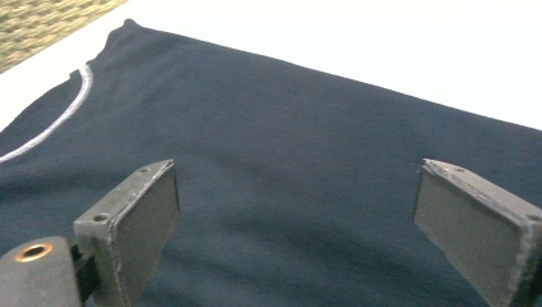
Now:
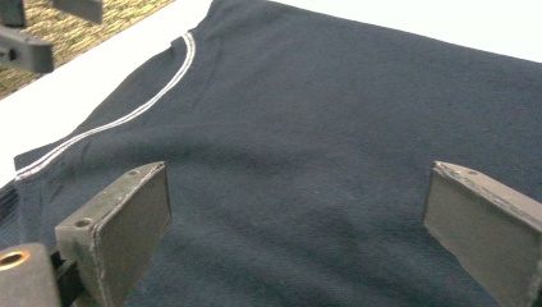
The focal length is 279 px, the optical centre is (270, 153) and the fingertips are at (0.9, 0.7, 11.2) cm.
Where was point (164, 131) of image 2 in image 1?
[53, 161]
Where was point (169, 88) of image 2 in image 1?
[64, 120]
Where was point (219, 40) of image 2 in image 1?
[114, 70]
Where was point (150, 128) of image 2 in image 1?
[40, 160]
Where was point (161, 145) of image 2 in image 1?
[49, 174]
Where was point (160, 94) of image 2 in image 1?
[55, 125]
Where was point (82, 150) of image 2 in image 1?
out of view
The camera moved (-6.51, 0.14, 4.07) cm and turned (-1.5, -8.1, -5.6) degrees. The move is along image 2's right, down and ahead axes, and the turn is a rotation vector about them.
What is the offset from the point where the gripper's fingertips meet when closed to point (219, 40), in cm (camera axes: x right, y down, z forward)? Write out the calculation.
Match in image 1: (114, 70)
Lens distortion: small
With the camera's turn undone = (114, 70) rotated by (1.5, 8.1, 5.6) degrees = (170, 55)
Disparity in x = 170 - 219 = -49 px
Pixels from centre = 170 - 270 = -100 px
Depth = (focal length · move right - pixels from centre · move ahead) / disparity = (279 · (-6.51) - (-100) · 4.07) / (-49) = (-1816.29 - (-407)) / (-49) = -1409.29 / (-49) = 28.8 cm
Right of the camera = (x - centre x) · depth / focal length = (219 - 270) · 28.8 / 279 = -5.3 cm
Down from the camera = (y - centre y) · depth / focal length = (40 - 153) · 28.8 / 279 = -11.7 cm
Offset = (right, down, depth) - fingertips = (-5.3, -11.7, 28.8) - (0.9, 0.7, 11.2) = (-6.2, -12.4, 17.6) cm
If I closed now, would that point be between the fingertips? no
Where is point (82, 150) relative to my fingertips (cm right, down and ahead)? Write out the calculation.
Match in image 1: out of view, so can't triangulate
Estimated depth ≈ 19.8 cm
Right of the camera ≈ -13.5 cm
Down from the camera ≈ -0.2 cm
Offset = (right, down, depth) - fingertips = (-13.5, -0.2, 19.8) - (0.9, 0.7, 11.2) = (-14.4, -0.9, 8.6) cm
If I closed now, would that point be between the fingertips? no
